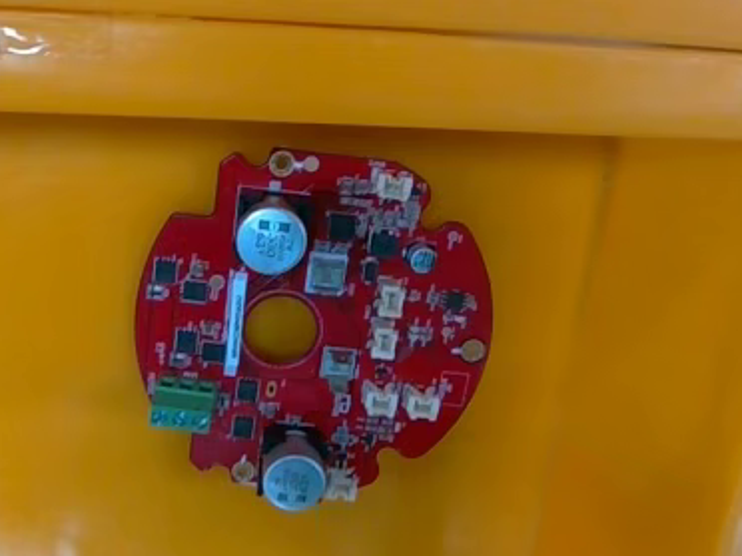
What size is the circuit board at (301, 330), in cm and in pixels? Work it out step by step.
Real span ≈ 8.6 cm
Endpoints: (190, 442), (426, 206)
Apparent span = √((426 - 190)² + (442 - 206)²) = 334 px
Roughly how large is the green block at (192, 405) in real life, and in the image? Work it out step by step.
Real span ≈ 1.6 cm
Endpoints: (151, 400), (215, 409)
Apparent span = √((215 - 151)² + (409 - 400)²) = 65 px
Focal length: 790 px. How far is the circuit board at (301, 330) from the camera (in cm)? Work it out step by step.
Depth = focal length · real span / apparent span = 790 · 8.6 / 334 = 20.3 cm
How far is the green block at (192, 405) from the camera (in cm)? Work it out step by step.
Depth = focal length · real span / apparent span = 790 · 1.6 / 65 = 19.4 cm
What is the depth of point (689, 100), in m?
0.136
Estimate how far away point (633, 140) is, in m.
0.200
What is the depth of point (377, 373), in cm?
20.3
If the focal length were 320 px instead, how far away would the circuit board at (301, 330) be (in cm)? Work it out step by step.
Depth = focal length · real span / apparent span = 320 · 8.6 / 334 = 8.2 cm
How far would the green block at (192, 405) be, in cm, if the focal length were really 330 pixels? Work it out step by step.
Depth = focal length · real span / apparent span = 330 · 1.6 / 65 = 8.1 cm
